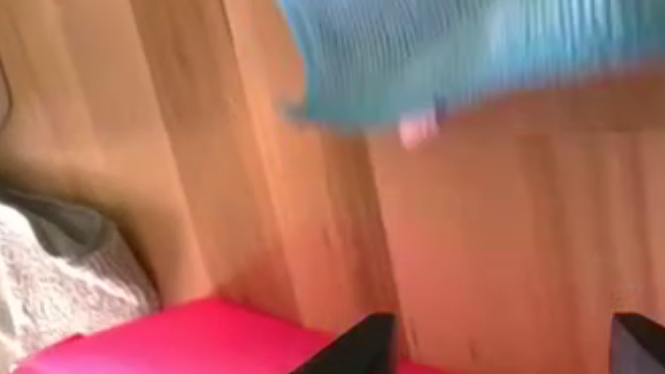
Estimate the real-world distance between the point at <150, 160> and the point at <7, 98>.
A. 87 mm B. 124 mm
A
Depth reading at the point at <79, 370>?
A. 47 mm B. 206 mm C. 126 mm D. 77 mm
B
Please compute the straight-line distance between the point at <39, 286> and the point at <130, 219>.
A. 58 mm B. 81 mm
B
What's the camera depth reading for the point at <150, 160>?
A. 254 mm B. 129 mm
A
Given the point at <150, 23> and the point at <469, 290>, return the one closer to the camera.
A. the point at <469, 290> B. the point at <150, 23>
A
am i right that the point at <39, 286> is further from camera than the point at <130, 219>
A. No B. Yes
B
